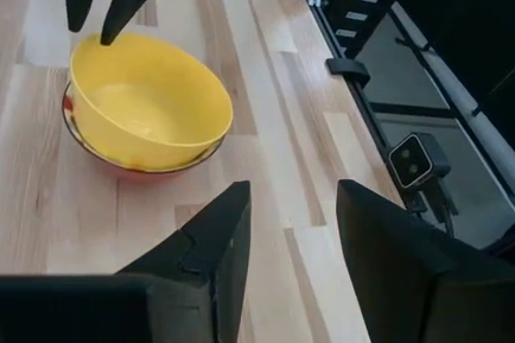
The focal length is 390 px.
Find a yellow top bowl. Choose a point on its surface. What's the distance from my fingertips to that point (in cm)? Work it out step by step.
Where the fingertips would meet: pixel (298, 200), depth ~ 11.0 cm
Yellow top bowl: pixel (153, 110), depth ~ 32.4 cm
Forward = object depth - fingertip depth = 32.4 - 11.0 = 21.4 cm
Right of the fingertips ~ -10.2 cm
Down from the fingertips ~ -3.8 cm
Total distance = sqrt(forward**2 + right**2 + down**2) = sqrt(21.4**2 + (-10.2)**2 + (-3.8)**2) = 24.0 cm
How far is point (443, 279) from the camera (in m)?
0.058
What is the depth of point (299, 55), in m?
0.497
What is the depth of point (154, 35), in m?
0.430
